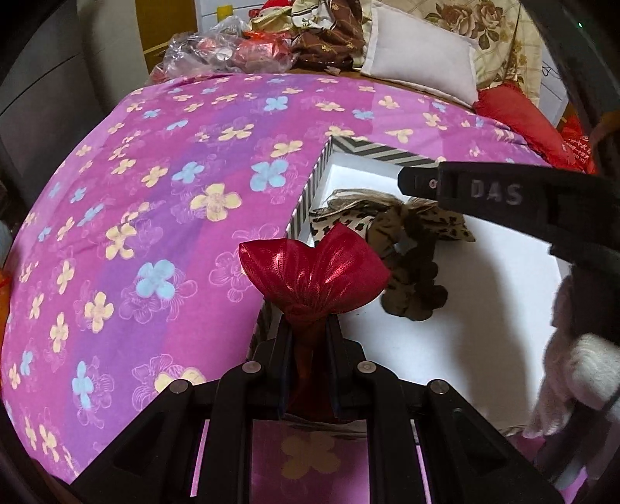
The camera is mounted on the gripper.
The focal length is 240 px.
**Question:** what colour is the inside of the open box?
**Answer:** white

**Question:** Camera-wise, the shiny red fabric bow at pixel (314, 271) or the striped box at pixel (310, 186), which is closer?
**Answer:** Between the shiny red fabric bow at pixel (314, 271) and the striped box at pixel (310, 186), the one more in the foreground is the shiny red fabric bow.

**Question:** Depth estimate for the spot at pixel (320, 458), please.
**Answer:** The spot at pixel (320, 458) has a depth from the camera of 0.107 m.

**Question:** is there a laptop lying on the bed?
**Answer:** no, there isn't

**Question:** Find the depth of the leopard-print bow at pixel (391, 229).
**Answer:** The leopard-print bow at pixel (391, 229) has a depth from the camera of 0.161 m.

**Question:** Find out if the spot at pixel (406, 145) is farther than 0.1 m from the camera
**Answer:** yes

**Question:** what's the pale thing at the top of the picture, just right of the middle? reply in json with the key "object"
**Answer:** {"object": "pillow"}

